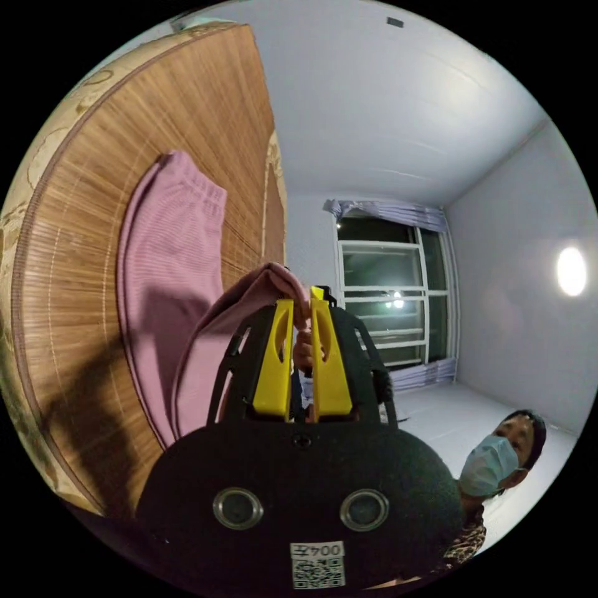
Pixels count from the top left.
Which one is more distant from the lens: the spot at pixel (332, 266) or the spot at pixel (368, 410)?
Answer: spot at pixel (332, 266)
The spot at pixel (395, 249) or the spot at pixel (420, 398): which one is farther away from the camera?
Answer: spot at pixel (395, 249)
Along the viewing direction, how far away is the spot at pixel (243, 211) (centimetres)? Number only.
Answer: 59
